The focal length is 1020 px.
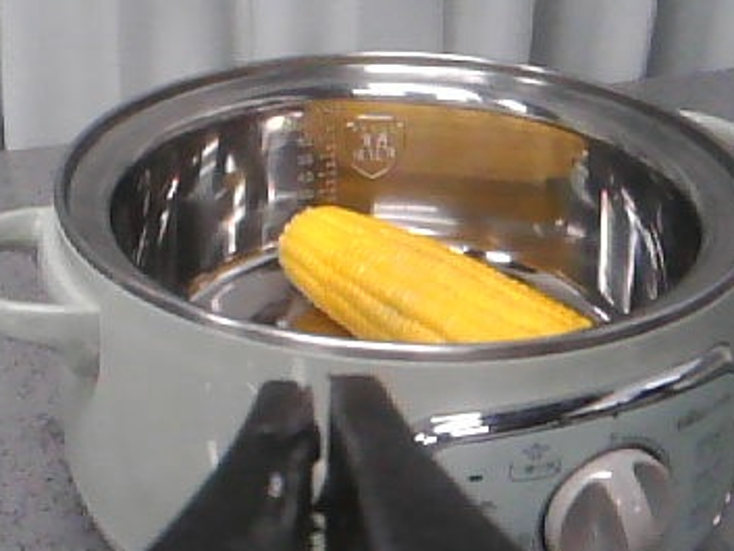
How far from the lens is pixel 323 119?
17.81 inches

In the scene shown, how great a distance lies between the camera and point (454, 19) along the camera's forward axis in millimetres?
776

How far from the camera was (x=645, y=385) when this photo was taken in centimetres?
28.4

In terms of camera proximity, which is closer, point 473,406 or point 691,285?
point 473,406

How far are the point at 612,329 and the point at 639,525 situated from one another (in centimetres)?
5.3

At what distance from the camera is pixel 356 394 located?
11.9cm

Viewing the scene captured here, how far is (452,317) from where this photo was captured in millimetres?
371

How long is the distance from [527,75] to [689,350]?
0.188m

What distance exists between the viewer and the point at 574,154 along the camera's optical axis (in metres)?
0.437

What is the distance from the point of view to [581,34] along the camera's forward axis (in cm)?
83.9

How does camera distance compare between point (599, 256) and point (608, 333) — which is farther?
point (599, 256)

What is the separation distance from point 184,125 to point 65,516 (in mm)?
163

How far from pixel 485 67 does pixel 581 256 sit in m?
0.093

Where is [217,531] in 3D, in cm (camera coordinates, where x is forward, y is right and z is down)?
(8.7, -1.3, 2.1)

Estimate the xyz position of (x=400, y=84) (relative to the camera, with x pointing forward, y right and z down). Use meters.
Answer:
(0.453, 0.015, -0.085)

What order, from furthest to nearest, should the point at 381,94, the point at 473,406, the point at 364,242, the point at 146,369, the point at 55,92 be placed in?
the point at 55,92 > the point at 381,94 > the point at 364,242 > the point at 146,369 > the point at 473,406

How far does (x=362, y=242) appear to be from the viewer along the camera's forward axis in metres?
0.419

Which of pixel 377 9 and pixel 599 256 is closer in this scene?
pixel 599 256

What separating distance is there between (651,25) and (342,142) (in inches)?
18.27

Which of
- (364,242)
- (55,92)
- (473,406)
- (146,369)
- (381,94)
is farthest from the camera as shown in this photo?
(55,92)

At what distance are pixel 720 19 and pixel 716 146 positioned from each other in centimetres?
53.0

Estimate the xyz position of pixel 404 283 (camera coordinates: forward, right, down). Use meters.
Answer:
(0.392, 0.014, 0.003)

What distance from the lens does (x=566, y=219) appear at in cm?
45.2
